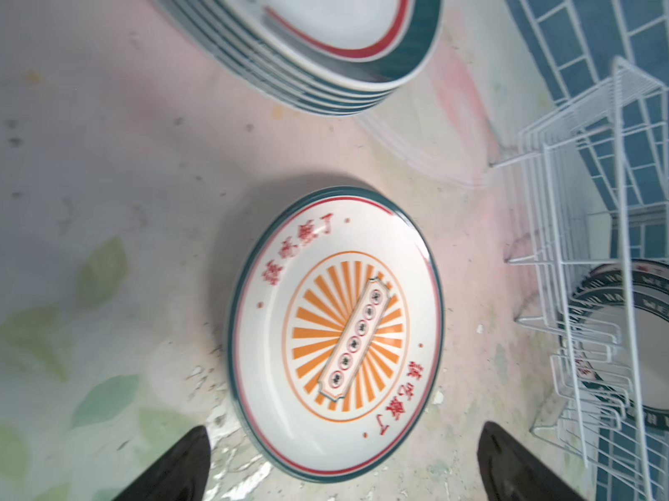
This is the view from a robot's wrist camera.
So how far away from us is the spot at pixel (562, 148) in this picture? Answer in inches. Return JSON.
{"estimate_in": 19.4}
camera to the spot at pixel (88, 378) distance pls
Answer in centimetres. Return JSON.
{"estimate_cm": 12.3}
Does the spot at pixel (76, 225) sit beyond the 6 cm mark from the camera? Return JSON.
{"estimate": true}
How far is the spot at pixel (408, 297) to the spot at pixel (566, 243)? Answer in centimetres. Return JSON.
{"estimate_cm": 43.5}
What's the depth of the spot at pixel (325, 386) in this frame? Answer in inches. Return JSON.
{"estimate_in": 7.3}
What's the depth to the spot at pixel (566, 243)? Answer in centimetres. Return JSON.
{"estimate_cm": 48.3}
